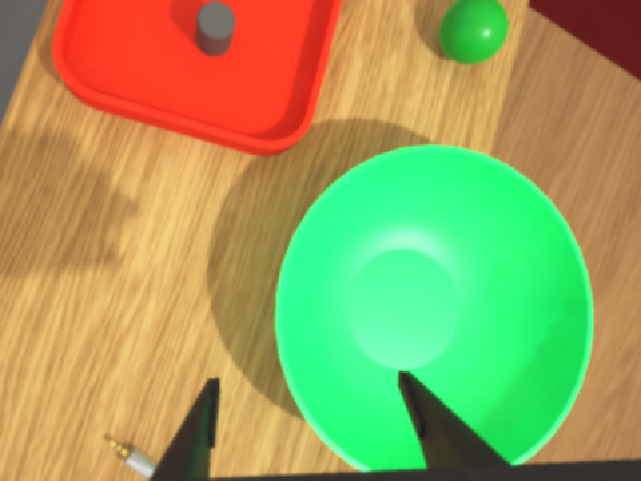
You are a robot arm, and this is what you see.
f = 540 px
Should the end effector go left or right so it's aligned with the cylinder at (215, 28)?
Left.
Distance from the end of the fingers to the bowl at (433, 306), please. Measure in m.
0.194 metres.
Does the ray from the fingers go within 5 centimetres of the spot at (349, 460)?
No.
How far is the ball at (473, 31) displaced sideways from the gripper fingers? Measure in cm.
11.7 centimetres right.
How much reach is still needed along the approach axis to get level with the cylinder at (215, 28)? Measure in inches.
7.2 inches.
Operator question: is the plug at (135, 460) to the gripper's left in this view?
Yes.
